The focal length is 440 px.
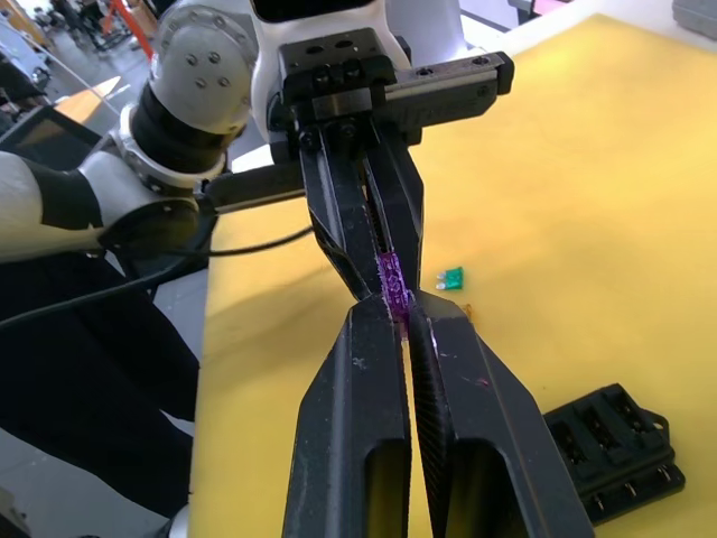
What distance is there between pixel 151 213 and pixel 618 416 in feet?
0.926

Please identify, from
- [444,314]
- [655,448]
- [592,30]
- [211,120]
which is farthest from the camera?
[592,30]

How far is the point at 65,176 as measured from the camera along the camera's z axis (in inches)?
10.56

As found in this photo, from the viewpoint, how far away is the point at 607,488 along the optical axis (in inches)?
7.17

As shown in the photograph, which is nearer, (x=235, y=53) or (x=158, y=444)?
(x=235, y=53)

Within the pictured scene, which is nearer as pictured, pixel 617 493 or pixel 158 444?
pixel 617 493

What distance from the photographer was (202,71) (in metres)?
0.215

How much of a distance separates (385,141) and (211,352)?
282mm

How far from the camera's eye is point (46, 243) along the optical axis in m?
0.264

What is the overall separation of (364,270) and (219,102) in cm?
16.7

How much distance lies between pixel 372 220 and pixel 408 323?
44mm

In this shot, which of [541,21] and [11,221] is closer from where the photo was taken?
[11,221]

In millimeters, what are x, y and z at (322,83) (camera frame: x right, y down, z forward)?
(-12, -58, 136)

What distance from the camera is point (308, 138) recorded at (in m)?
0.143

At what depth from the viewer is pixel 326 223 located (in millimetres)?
125

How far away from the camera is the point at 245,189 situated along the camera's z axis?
0.542ft

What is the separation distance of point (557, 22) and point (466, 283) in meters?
0.424

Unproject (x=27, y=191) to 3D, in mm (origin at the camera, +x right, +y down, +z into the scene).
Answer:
(-192, -44, 247)

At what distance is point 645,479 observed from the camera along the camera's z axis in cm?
18.4

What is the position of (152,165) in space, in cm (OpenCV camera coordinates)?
(-12.8, -6.3, 26.7)

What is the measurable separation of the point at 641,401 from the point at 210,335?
317 millimetres

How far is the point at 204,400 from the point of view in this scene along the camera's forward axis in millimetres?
334

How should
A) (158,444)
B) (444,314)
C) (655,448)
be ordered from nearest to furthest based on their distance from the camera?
(444,314) → (655,448) → (158,444)
